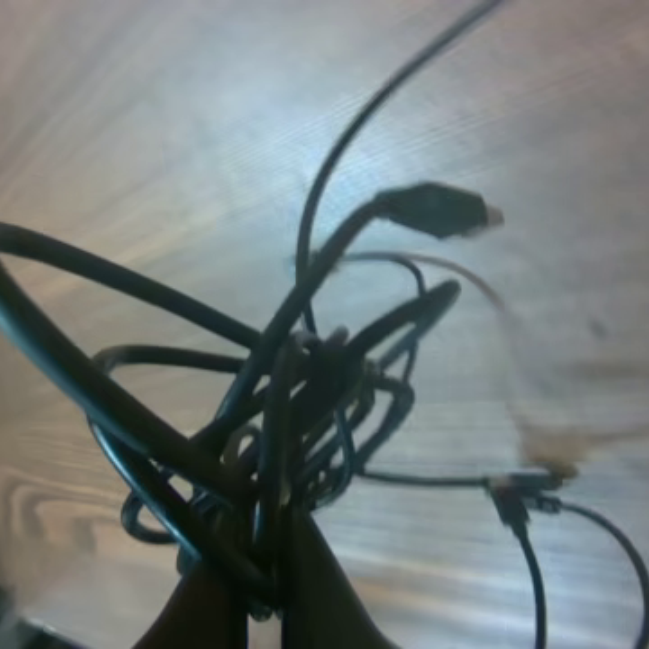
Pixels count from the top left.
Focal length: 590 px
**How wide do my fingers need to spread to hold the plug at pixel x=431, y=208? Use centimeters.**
2.4 cm

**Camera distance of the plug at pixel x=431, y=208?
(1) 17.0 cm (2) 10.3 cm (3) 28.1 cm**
3

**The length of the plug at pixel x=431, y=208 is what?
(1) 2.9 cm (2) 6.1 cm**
2

